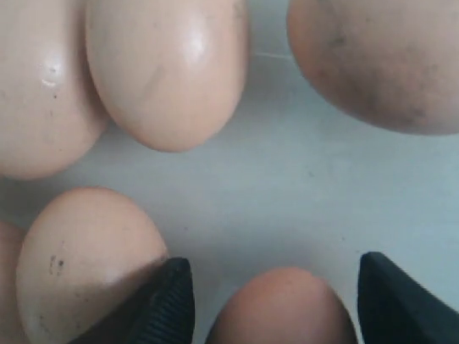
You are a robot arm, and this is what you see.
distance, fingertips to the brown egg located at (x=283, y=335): 2.6cm
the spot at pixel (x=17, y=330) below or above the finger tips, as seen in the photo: below
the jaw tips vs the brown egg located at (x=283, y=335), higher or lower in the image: higher
